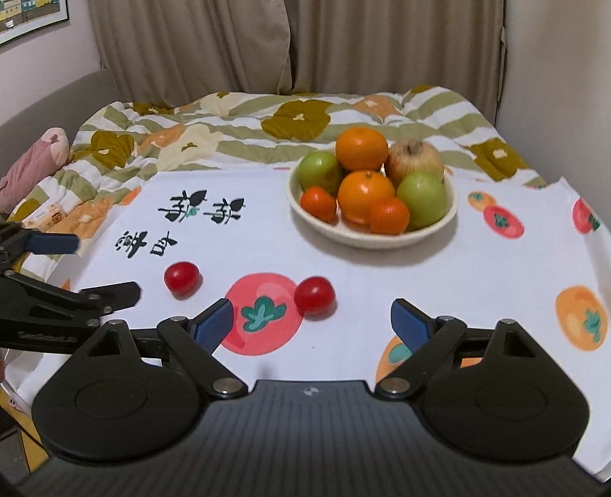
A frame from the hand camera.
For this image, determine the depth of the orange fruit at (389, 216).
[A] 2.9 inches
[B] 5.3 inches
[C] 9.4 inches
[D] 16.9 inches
[C]

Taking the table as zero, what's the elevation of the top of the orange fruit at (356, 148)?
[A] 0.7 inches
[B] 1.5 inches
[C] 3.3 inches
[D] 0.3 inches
[C]

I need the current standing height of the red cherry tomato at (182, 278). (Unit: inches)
0.9 inches

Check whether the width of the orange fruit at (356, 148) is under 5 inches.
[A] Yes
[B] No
[A]

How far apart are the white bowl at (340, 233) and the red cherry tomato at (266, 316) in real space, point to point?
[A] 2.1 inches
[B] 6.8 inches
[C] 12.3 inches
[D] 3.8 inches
[D]

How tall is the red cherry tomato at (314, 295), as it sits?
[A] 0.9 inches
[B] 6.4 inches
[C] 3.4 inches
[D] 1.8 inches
[A]

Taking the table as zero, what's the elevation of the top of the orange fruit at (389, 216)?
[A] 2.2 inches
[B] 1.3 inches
[A]

